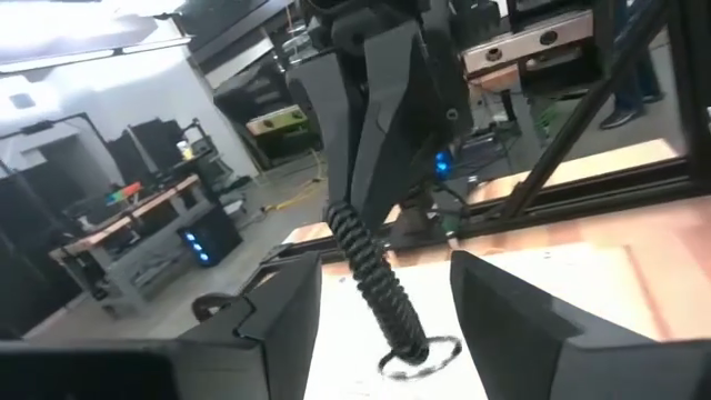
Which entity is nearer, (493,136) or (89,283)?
(493,136)

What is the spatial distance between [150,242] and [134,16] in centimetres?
317.4

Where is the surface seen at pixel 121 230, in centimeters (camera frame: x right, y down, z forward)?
(-217.8, 25.1, 328.6)

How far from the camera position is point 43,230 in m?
3.782

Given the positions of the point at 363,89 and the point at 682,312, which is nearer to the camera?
the point at 363,89

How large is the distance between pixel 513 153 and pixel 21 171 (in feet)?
15.111

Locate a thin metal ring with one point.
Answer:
(457,349)

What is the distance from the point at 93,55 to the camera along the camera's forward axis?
14.069ft

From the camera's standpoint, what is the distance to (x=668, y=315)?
0.312 metres

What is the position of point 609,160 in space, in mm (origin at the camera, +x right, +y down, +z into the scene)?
(379, -64, 536)

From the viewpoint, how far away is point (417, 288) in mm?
504

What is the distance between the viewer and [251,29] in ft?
16.472

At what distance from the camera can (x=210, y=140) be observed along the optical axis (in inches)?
187.79

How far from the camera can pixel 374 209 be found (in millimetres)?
134

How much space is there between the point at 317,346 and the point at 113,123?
503.8 cm

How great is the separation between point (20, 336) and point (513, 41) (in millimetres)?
5086

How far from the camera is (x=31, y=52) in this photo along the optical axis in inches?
152.00

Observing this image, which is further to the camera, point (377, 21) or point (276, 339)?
point (377, 21)
